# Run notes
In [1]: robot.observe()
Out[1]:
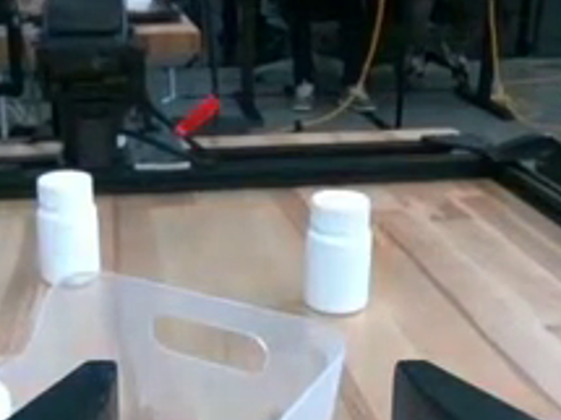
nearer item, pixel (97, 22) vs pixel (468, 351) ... pixel (468, 351)
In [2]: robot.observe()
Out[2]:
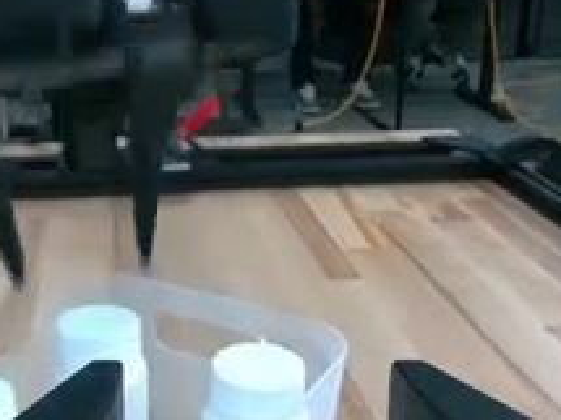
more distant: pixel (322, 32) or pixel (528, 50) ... pixel (528, 50)
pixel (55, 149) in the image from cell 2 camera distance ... 0.82 m
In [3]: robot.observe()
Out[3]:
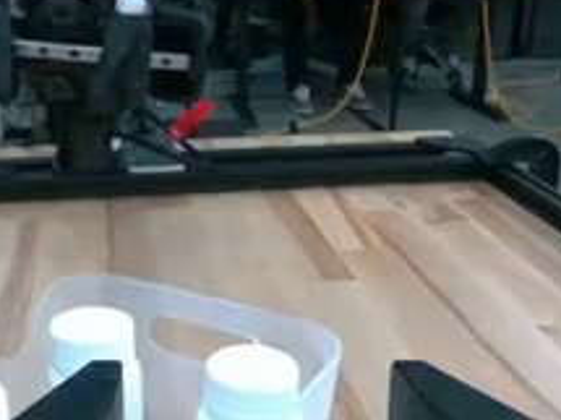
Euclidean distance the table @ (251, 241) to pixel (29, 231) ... 0.18 m
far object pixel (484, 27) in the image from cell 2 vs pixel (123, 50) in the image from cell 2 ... pixel (484, 27) in the image from cell 2
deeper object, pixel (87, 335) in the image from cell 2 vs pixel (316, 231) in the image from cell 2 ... pixel (316, 231) in the image from cell 2
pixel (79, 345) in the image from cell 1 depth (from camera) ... 0.37 m
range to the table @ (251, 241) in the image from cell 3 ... 0.65 m
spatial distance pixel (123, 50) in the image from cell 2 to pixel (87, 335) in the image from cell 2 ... 0.11 m
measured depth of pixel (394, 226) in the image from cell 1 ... 0.69 m
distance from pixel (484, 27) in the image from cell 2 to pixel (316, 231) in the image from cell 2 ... 3.66 m
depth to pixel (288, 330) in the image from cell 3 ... 0.34 m
